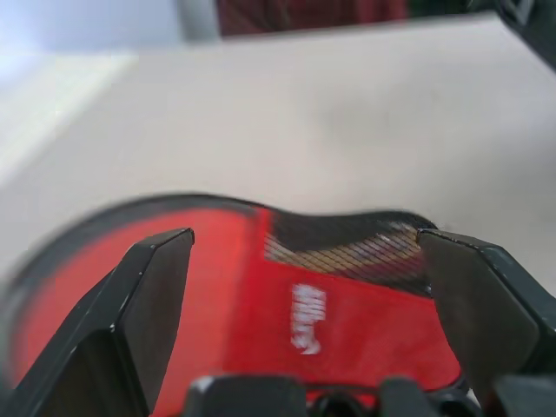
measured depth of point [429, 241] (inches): 3.9
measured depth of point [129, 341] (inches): 2.4
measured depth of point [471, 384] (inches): 3.1
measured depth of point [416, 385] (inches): 2.3
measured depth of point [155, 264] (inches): 2.9
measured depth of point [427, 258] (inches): 3.9
